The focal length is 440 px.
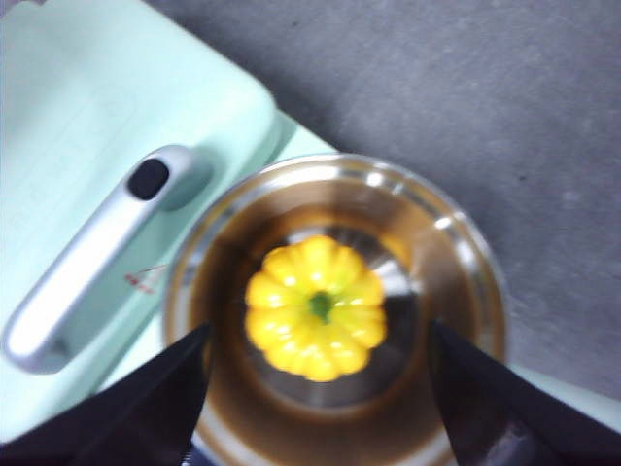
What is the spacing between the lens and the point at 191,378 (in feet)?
0.346

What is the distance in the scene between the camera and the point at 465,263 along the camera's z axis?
0.199 metres

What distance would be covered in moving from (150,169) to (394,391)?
0.170 meters

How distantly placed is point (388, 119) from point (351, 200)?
16.2cm

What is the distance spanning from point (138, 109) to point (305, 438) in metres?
0.204

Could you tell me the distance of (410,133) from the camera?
0.357m

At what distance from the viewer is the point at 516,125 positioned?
0.357m

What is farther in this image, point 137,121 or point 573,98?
point 573,98

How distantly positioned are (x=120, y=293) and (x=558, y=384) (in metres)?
0.234

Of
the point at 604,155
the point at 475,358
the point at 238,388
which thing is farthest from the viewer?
the point at 604,155

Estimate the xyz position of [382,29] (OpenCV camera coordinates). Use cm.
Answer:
(6.1, -17.2, 37.1)

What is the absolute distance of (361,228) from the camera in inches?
9.38

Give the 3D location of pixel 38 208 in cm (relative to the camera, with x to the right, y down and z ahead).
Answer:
(-15.5, -1.4, 25.3)

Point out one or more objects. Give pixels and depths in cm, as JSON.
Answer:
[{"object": "yellow pumpkin", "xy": [315, 307], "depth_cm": 22.9}]

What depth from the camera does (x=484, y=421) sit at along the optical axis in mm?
86

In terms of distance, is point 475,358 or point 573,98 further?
point 573,98

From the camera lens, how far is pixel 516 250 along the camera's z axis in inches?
13.47

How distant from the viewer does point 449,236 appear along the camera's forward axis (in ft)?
0.656
